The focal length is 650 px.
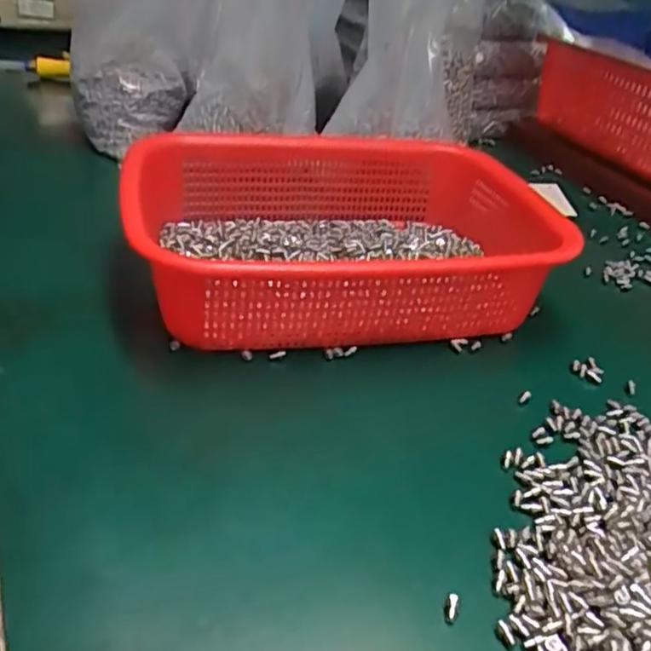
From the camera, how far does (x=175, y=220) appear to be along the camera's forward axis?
1.647 feet

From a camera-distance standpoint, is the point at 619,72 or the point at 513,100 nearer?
the point at 619,72

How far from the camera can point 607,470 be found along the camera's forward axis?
0.340 meters

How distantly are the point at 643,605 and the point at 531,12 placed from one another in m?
0.672

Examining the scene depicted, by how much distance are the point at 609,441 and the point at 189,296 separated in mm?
246

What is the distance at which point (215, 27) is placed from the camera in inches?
25.53

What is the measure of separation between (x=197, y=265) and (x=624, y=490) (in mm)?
248

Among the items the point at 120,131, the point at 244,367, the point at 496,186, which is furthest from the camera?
the point at 120,131

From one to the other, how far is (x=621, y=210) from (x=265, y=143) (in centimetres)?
37.4

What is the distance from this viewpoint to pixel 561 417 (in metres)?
0.374

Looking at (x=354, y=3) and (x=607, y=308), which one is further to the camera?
(x=354, y=3)

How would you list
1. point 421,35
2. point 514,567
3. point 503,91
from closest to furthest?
1. point 514,567
2. point 421,35
3. point 503,91

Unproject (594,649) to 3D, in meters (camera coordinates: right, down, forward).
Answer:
(0.103, 0.125, 0.249)

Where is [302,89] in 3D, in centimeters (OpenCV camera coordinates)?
(-2.0, -21.5, 58.8)

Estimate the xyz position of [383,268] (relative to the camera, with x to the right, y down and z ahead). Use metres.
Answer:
(0.033, -0.032, 0.361)

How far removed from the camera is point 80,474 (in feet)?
1.307

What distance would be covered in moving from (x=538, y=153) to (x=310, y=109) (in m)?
0.285

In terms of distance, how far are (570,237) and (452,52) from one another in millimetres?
321

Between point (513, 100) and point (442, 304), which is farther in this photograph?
point (513, 100)

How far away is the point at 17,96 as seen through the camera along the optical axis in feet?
3.032

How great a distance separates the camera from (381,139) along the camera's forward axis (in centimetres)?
53.3

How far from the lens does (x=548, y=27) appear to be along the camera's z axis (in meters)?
0.744

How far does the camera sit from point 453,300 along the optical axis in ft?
1.318
